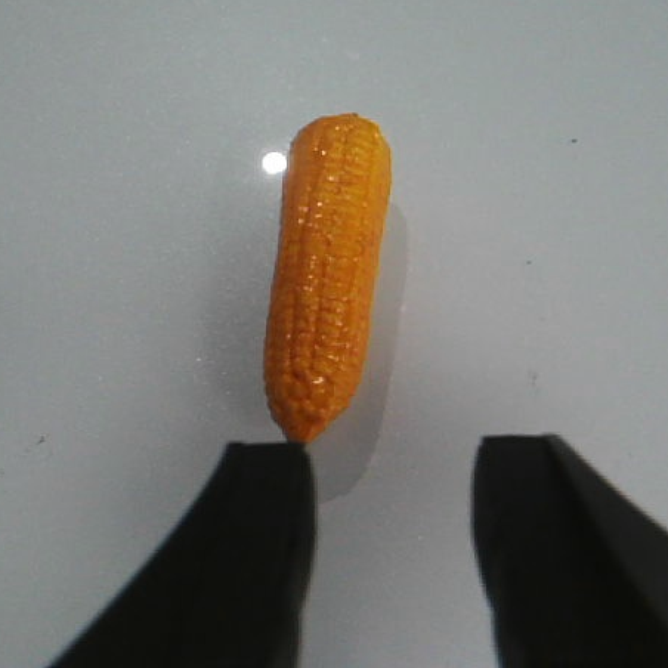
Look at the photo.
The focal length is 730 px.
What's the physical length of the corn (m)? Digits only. 0.131
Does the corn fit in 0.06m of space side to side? Yes.
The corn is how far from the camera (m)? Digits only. 0.281
